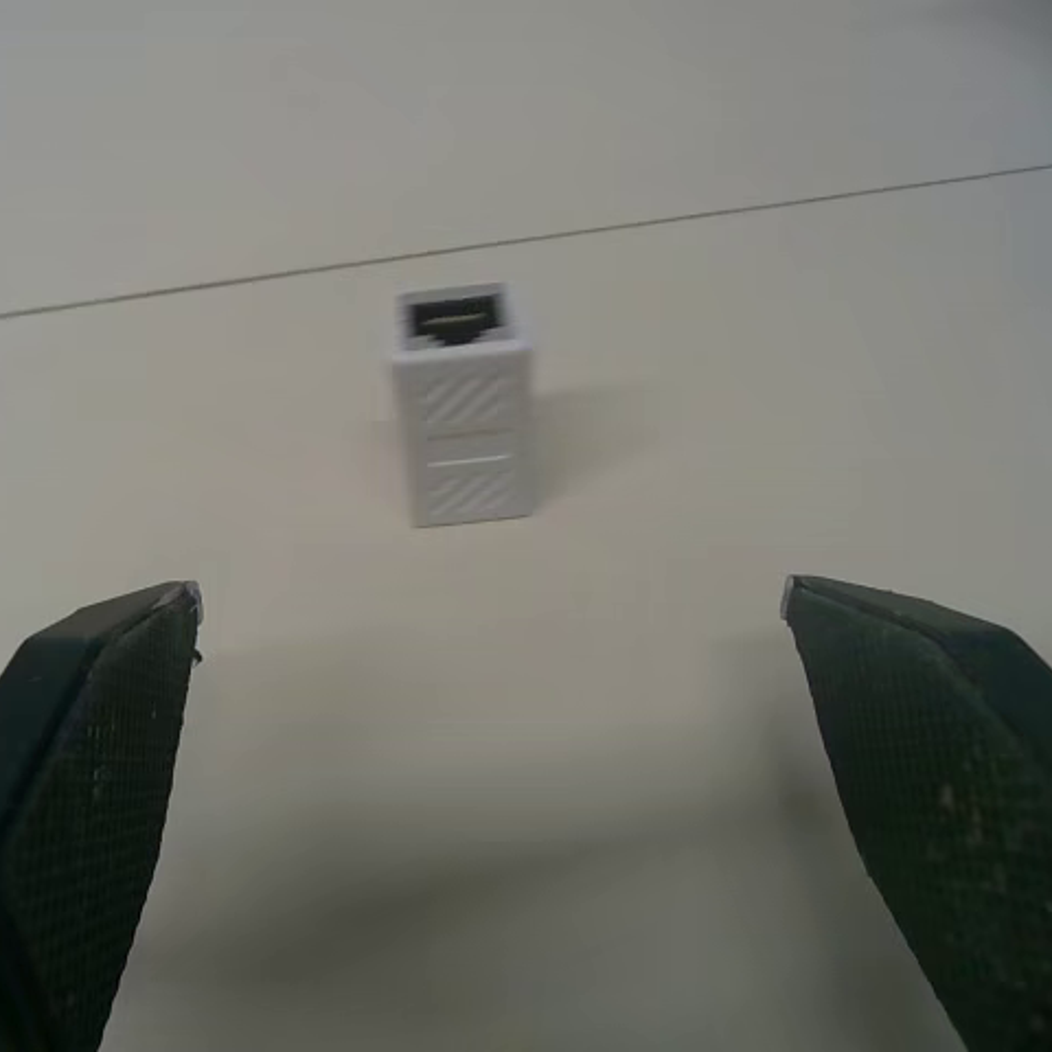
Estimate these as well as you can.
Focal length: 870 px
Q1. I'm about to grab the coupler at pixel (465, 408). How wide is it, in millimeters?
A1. Something like 19 mm.

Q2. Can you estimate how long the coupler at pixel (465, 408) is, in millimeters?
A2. Roughly 38 mm.

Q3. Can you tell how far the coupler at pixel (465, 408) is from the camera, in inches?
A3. It's 5.0 in away.

